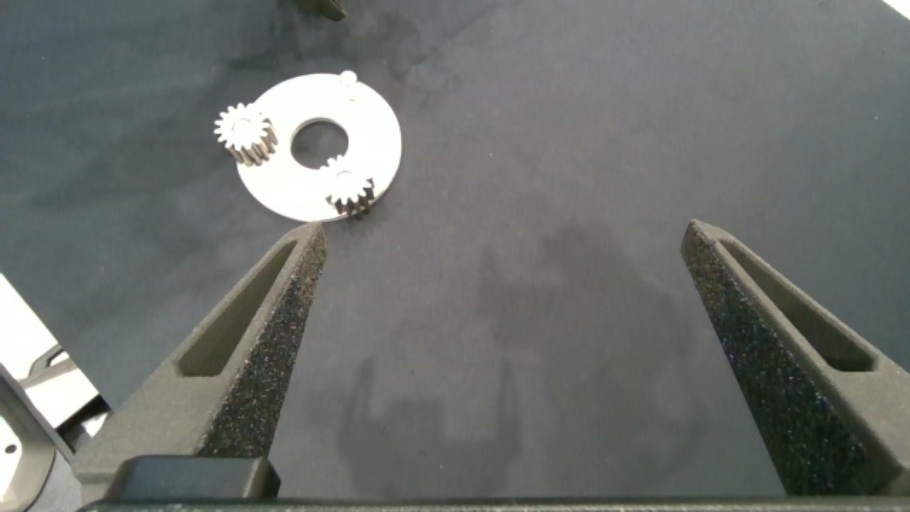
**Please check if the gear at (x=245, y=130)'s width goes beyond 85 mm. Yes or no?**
No

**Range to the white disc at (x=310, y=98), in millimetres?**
399 mm

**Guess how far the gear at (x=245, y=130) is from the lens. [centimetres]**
37.2 cm

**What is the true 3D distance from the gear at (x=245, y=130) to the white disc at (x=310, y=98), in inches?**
2.4 in

